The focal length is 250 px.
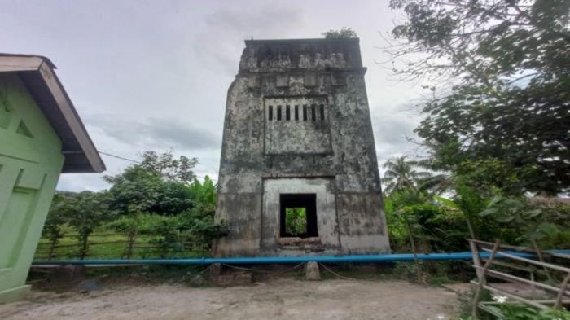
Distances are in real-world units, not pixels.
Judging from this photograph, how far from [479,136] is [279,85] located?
5.85 meters

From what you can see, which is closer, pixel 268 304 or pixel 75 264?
pixel 268 304

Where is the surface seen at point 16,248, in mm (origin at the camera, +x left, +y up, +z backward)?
(4679, -1548, -4273)

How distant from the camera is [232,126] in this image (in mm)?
7914

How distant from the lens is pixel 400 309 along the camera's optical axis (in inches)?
148

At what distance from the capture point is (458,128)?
440 cm

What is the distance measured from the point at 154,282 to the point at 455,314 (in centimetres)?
586

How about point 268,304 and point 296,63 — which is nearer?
point 268,304

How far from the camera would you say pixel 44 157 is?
4625 mm

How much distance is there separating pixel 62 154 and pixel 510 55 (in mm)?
8477

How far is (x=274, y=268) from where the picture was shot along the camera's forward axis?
6250 mm

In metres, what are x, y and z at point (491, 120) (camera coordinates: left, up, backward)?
(-3.35, 0.65, -3.97)

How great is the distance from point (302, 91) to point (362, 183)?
3.62 meters

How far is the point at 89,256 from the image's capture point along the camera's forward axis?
676cm

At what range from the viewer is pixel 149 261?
586cm

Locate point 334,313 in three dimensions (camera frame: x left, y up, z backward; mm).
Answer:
(-726, -2268, -3611)

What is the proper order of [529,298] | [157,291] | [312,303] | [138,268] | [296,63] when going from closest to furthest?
[529,298]
[312,303]
[157,291]
[138,268]
[296,63]

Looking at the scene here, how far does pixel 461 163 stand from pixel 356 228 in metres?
3.05

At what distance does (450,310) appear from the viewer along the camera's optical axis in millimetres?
3619

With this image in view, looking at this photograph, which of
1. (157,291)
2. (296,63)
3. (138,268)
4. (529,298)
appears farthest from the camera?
(296,63)

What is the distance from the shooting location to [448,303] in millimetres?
3932

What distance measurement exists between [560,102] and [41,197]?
28.5ft

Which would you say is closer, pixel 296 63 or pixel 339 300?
pixel 339 300
